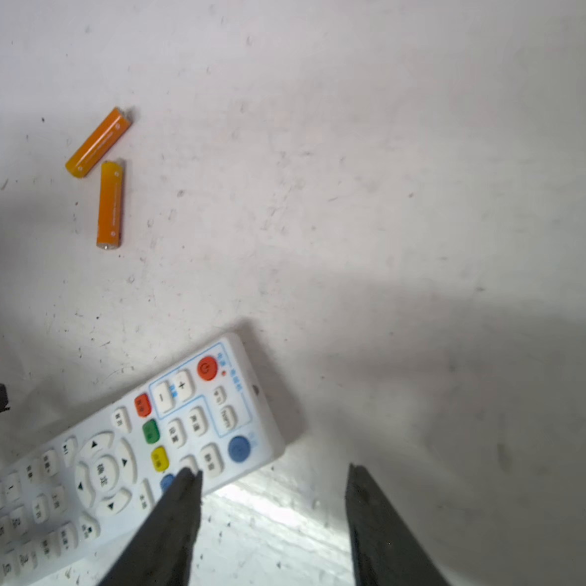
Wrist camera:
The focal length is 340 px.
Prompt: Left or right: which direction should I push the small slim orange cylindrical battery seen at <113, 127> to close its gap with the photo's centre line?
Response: right

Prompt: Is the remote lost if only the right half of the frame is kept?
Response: yes

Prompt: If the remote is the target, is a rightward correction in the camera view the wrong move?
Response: yes

